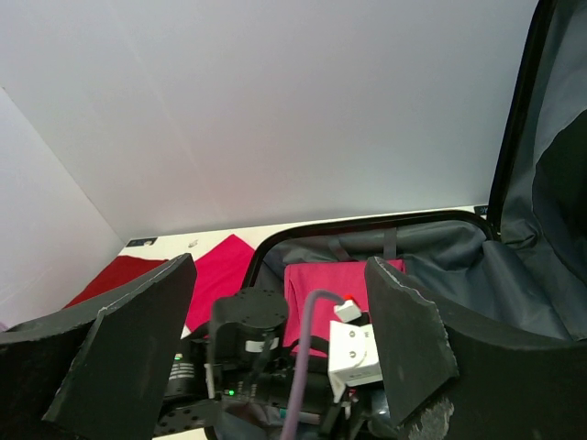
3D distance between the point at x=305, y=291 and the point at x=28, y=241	71.5 cm
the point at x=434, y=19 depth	58.9 cm
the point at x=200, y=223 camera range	102.9 cm
